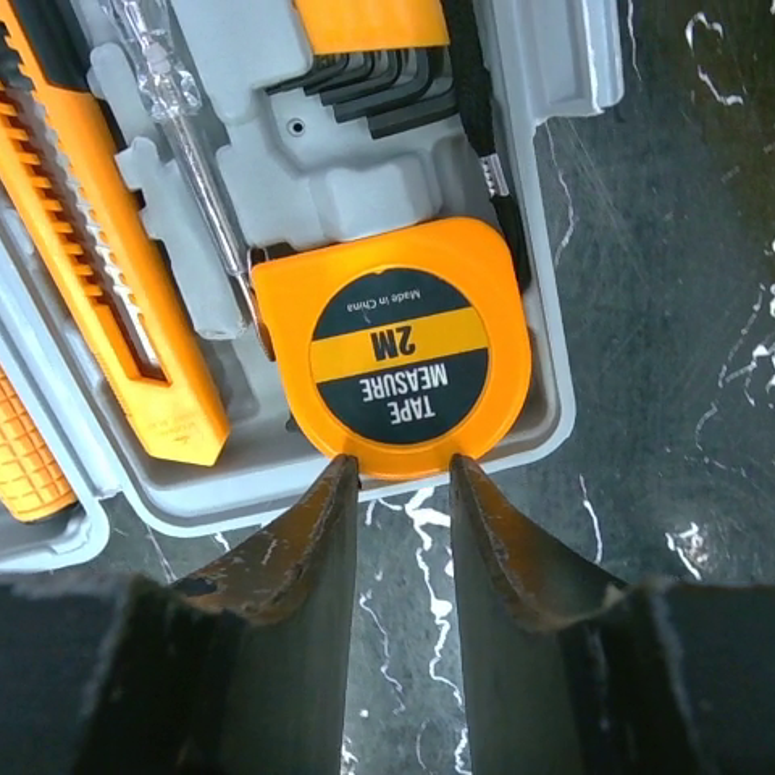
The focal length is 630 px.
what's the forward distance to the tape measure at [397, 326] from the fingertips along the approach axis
about 20 millimeters
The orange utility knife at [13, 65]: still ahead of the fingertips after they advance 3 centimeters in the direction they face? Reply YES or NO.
YES
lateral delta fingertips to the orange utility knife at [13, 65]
left by 79 millimeters
